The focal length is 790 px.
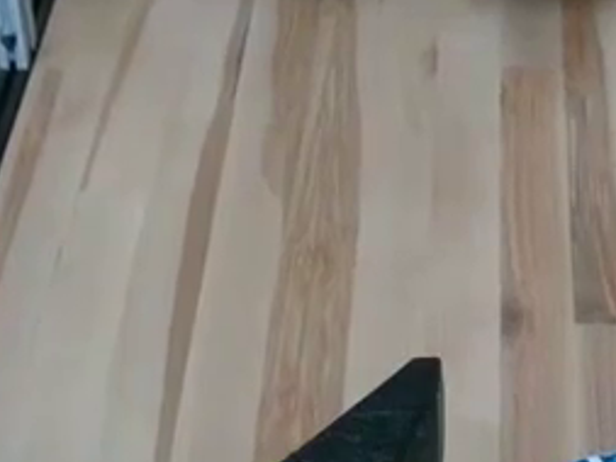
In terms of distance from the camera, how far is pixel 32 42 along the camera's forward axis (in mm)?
607

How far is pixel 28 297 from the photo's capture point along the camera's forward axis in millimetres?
515

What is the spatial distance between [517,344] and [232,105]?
252mm

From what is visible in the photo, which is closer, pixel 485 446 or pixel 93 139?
pixel 485 446

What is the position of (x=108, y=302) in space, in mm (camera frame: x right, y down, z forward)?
(-114, 43, 504)

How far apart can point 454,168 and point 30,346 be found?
273 mm

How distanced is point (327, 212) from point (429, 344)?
10.9 centimetres

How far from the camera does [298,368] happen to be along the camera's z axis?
463mm

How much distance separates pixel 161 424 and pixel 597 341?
250 mm

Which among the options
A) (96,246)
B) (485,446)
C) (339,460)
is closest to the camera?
(339,460)

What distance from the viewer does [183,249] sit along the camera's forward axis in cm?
51.3

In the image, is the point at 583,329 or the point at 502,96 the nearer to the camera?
the point at 583,329

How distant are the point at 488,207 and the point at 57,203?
0.892 ft

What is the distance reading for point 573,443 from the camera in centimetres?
41.4

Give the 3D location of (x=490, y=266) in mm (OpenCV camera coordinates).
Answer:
(111, 21, 473)

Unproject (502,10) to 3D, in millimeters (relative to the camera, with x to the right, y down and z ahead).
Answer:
(141, -160, 566)

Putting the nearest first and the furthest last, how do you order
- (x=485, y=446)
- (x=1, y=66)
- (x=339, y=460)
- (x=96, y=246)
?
(x=339, y=460)
(x=485, y=446)
(x=96, y=246)
(x=1, y=66)

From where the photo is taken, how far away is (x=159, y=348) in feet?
1.588

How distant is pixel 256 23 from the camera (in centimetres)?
59.3

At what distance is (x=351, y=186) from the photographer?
1.692ft

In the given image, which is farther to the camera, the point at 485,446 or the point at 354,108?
the point at 354,108

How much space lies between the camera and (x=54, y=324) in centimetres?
50.3

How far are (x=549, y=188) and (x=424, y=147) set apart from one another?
3.39 inches
